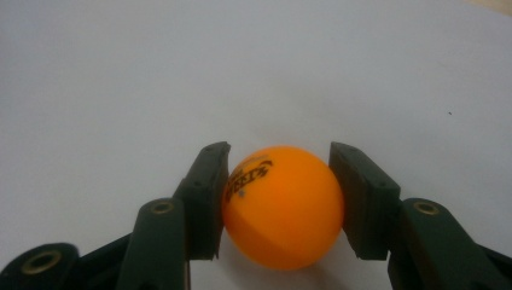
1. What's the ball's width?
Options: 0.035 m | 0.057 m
0.035 m
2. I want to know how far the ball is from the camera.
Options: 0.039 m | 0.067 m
0.067 m
